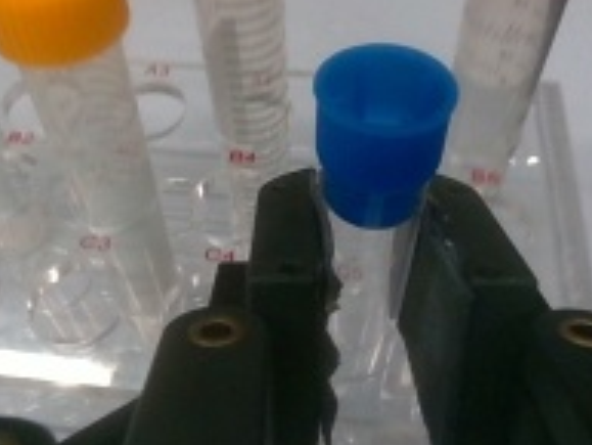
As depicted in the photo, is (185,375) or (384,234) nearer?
(185,375)

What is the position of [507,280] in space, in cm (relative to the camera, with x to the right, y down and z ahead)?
(2.3, 0.6, 7.3)

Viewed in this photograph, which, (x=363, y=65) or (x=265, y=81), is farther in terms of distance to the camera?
(x=265, y=81)

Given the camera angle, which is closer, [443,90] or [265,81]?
[443,90]

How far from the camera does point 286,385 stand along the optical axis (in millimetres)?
77

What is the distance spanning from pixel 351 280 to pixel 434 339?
0.01 m

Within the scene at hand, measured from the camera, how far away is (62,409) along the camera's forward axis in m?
0.17

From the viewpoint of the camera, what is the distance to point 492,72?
0.387ft

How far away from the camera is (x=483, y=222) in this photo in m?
0.09

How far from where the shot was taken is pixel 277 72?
0.413 ft

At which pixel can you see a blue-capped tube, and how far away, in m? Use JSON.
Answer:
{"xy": [384, 127], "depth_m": 0.063}

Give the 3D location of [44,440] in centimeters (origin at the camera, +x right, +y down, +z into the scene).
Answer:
(-2.2, 1.9, 5.9)

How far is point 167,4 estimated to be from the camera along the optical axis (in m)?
0.28

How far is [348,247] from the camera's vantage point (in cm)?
8.4

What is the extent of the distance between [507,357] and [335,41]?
0.21 m

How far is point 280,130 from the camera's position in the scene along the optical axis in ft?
0.45

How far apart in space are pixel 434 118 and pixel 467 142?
0.07 metres
